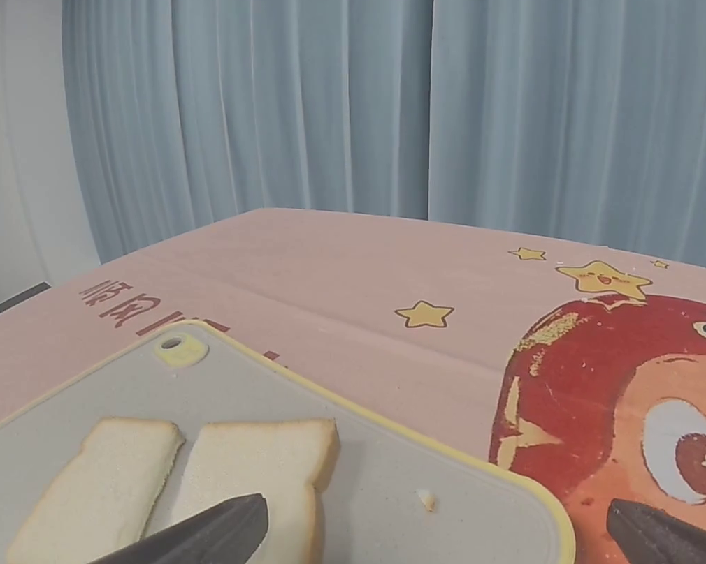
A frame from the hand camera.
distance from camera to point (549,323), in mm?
approximately 201 millimetres
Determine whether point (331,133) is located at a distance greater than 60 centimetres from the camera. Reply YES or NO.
YES
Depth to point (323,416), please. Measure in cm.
approximately 15.0 centimetres
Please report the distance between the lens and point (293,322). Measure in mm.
approximately 236 millimetres
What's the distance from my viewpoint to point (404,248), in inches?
approximately 14.0 inches
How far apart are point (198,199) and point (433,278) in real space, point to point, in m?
approximately 1.651 metres
